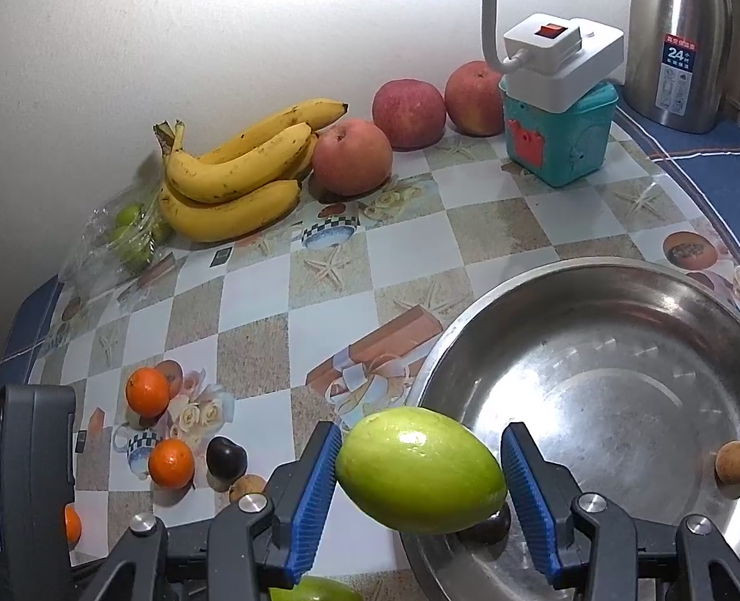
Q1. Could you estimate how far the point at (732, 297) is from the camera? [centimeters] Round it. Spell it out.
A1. Eighteen centimetres

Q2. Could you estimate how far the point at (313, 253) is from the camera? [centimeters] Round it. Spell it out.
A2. Thirty-one centimetres

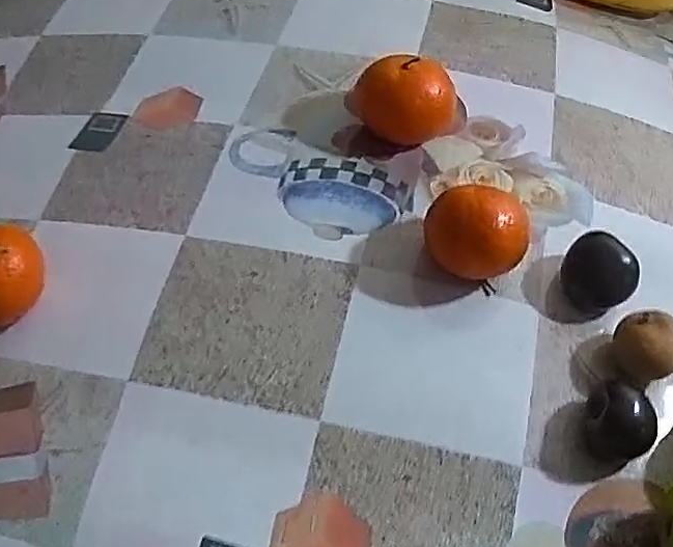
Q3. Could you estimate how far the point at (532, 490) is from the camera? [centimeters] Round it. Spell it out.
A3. Nineteen centimetres

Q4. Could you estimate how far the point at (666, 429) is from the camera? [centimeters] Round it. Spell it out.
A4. Twenty centimetres

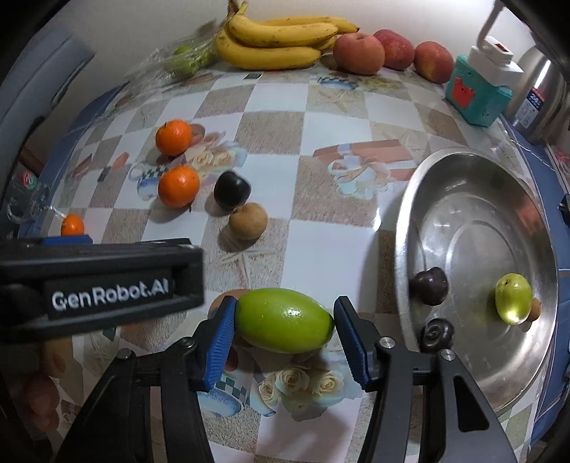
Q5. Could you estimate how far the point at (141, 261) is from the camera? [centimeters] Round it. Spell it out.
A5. Seven centimetres

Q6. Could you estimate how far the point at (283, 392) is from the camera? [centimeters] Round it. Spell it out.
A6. Twelve centimetres

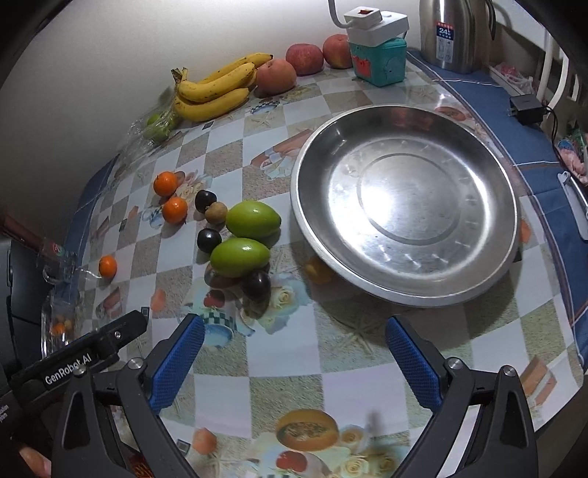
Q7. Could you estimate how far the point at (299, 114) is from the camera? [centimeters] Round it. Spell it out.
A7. Twenty-nine centimetres

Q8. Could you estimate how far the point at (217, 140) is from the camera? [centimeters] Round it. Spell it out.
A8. Thirty-two centimetres

